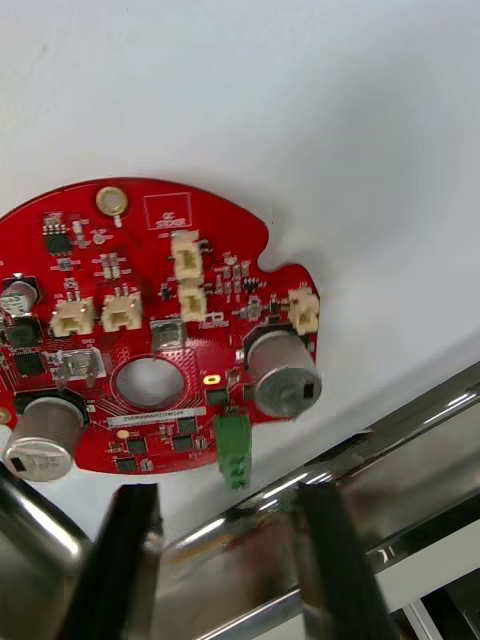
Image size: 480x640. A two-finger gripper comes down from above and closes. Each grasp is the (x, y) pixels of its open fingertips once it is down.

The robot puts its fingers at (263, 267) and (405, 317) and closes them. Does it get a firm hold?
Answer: No

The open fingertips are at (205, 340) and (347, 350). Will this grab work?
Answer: Yes

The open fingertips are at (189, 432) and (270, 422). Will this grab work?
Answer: Yes

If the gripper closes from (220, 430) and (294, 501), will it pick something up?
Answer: No

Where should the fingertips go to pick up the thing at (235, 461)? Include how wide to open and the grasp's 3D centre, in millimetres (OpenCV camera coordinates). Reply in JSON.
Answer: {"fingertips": [[175, 443], [281, 433]], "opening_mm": 31, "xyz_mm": [0, 38, 115]}

